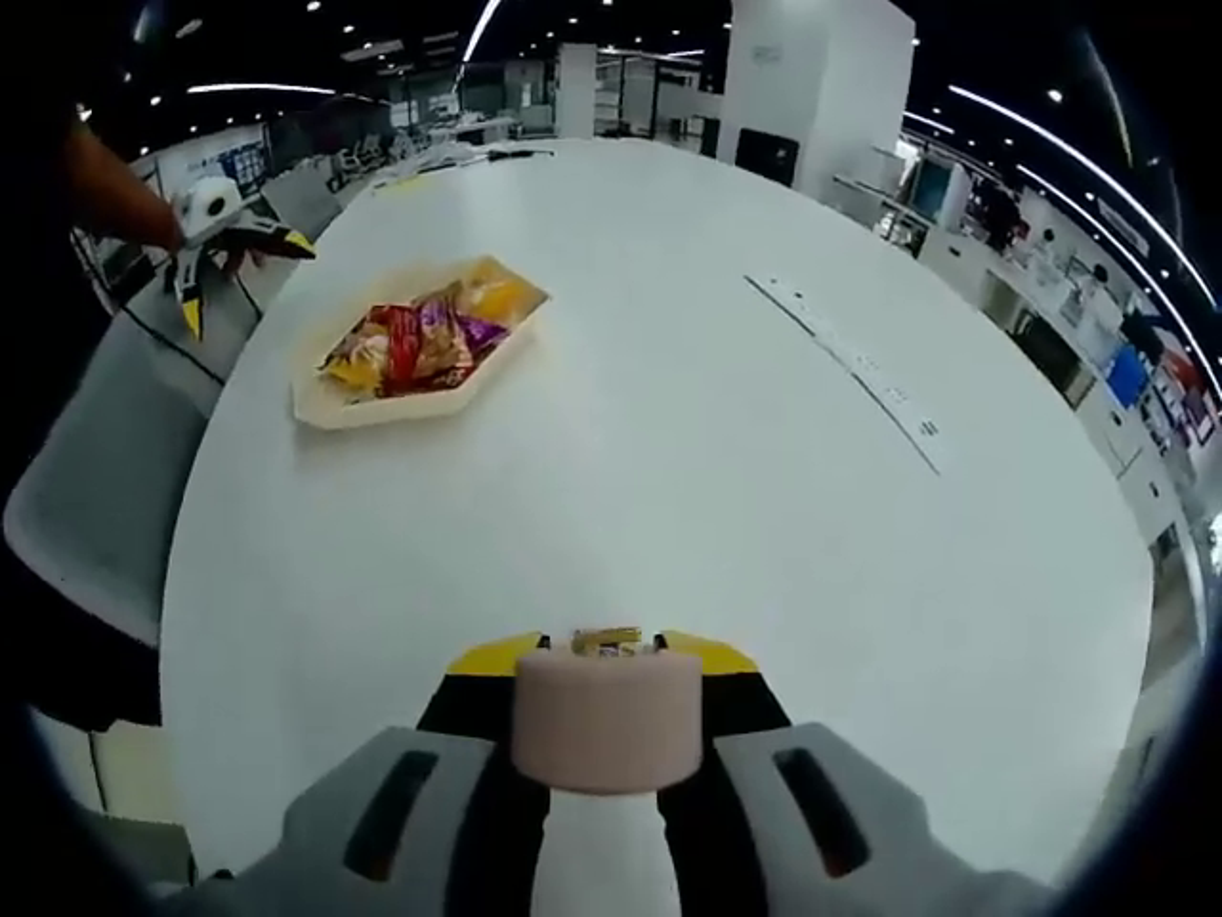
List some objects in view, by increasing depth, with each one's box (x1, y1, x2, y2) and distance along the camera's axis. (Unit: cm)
- wrapped snack: [412, 365, 475, 392], 23.8 cm
- wrapped snack: [412, 283, 474, 382], 24.3 cm
- wrapped snack: [321, 306, 395, 399], 24.4 cm
- beige snack tray: [290, 256, 548, 430], 24.5 cm
- white ruler strip: [745, 275, 947, 474], 25.8 cm
- wrapped snack: [378, 306, 422, 397], 26.0 cm
- wrapped snack: [458, 315, 508, 359], 26.8 cm
- wrapped snack: [460, 260, 540, 329], 29.3 cm
- black monitor: [735, 128, 800, 187], 196.1 cm
- gray chair: [328, 149, 365, 191], 415.4 cm

